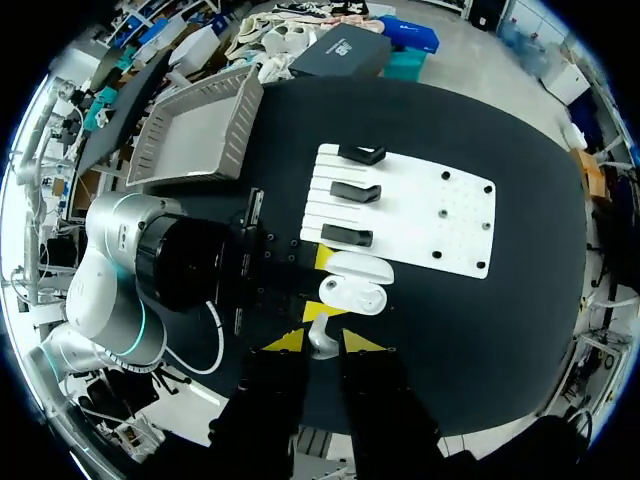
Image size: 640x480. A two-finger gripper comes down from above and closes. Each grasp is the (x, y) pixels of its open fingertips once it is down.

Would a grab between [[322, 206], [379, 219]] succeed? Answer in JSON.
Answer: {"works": false, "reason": "misses"}

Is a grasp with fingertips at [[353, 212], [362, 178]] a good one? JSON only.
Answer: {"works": true}

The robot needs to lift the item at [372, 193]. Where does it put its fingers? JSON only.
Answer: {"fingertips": [[353, 209], [358, 181]]}

